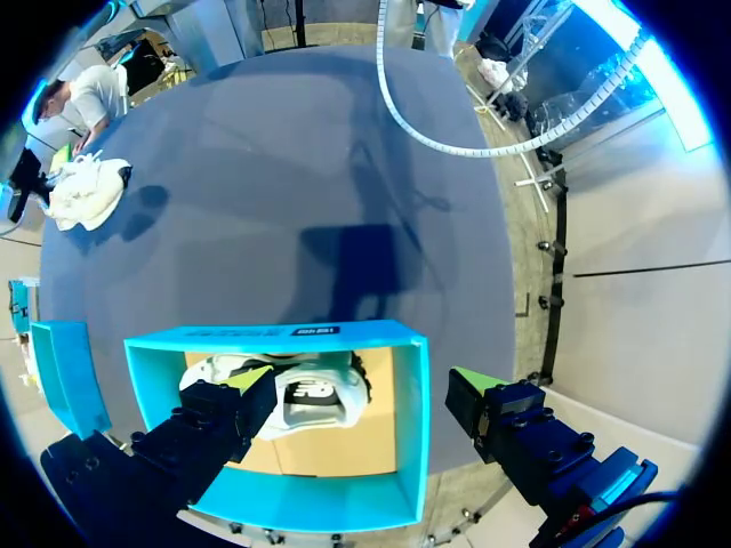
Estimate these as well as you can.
> Which would the camera see as farther away: pixel (x=205, y=340) or pixel (x=361, y=280)?
The more distant is pixel (x=361, y=280).
> Depth to pixel (x=391, y=290), please. Roughly is fine.
Roughly 36 centimeters from the viewpoint.
> Can you tell how far pixel (x=495, y=135) is from the camera? Roughly is fine.
Depth: 127 centimeters.
> Depth of pixel (x=320, y=298) from the viewer? Roughly is fine.
The camera is 35 centimeters from pixel (x=320, y=298).
